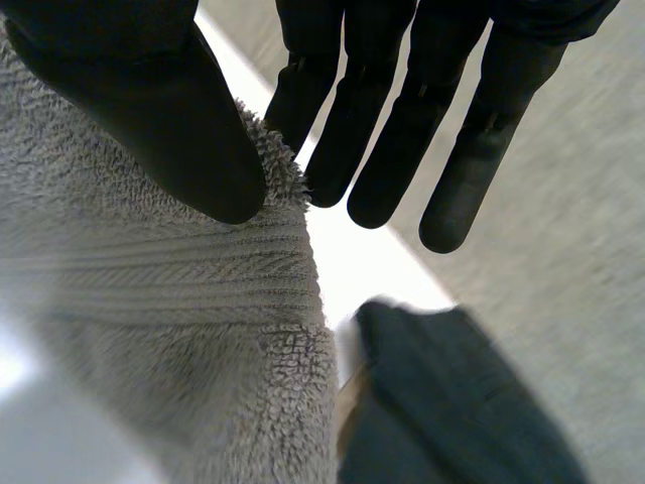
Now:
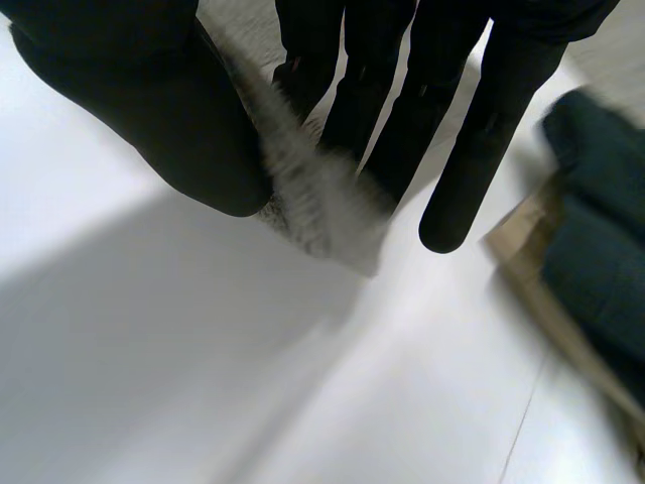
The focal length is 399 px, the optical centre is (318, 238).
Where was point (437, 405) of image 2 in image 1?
out of view
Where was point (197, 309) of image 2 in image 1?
out of view
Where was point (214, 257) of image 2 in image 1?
out of view
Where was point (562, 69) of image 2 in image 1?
[393, 241]
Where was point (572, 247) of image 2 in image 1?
[360, 455]
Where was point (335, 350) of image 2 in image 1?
out of view
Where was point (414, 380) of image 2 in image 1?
out of view
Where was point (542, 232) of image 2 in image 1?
[353, 423]
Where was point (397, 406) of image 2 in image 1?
out of view
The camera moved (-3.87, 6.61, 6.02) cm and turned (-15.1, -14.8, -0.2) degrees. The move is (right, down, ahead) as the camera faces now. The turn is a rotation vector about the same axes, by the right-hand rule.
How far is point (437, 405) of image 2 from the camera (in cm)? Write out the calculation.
In image 1: out of view, so can't triangulate
Estimated depth ≈ 21.6 cm
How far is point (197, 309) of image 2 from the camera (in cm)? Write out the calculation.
In image 1: out of view, so can't triangulate
Estimated depth ≈ 17.7 cm
